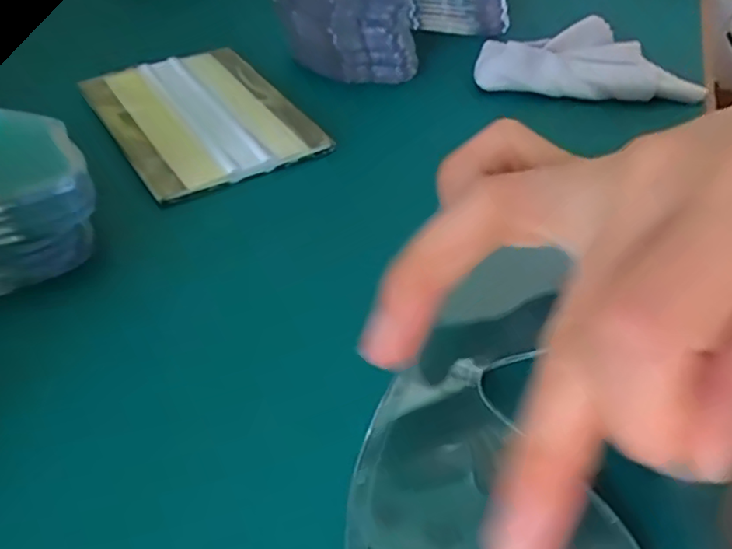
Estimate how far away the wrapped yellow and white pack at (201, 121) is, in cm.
26.3
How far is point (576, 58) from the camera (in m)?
0.284
